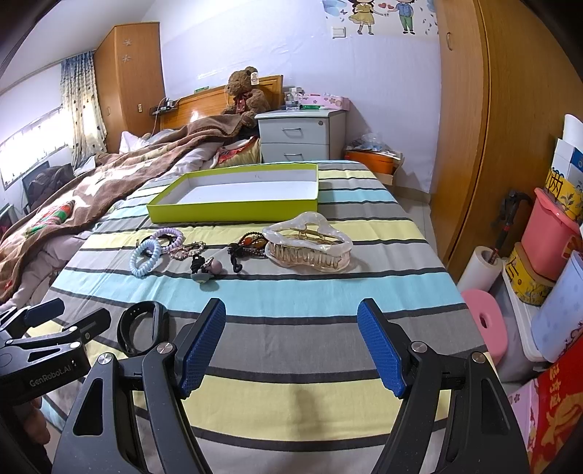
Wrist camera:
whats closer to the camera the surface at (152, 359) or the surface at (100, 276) The surface at (152, 359)
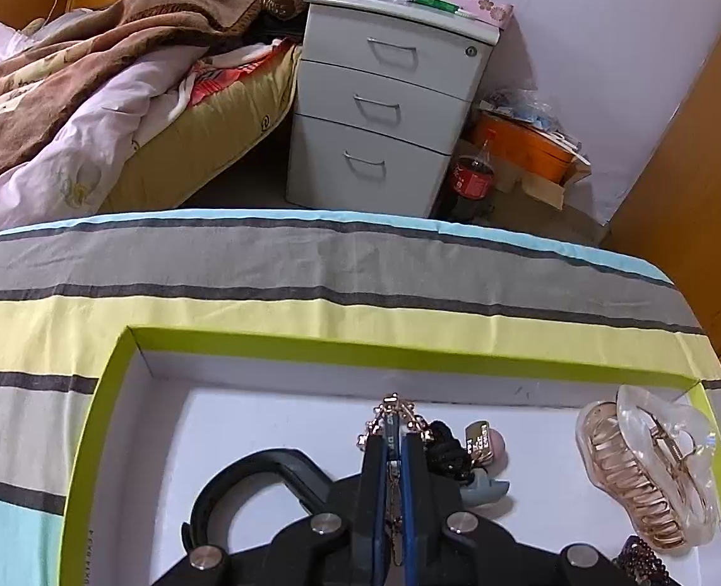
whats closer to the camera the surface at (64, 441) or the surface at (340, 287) The surface at (64, 441)
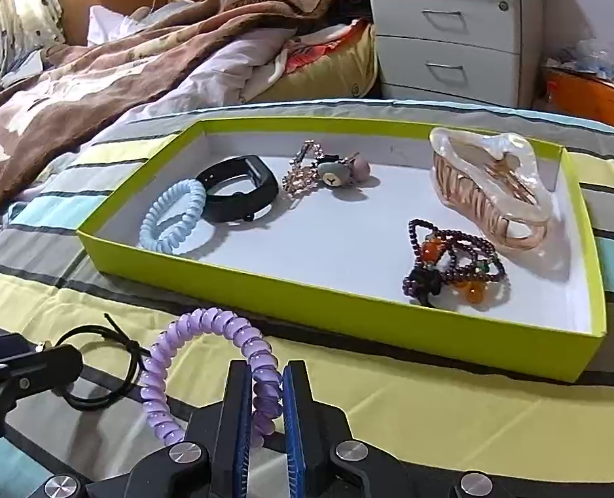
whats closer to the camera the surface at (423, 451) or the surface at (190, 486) The surface at (190, 486)
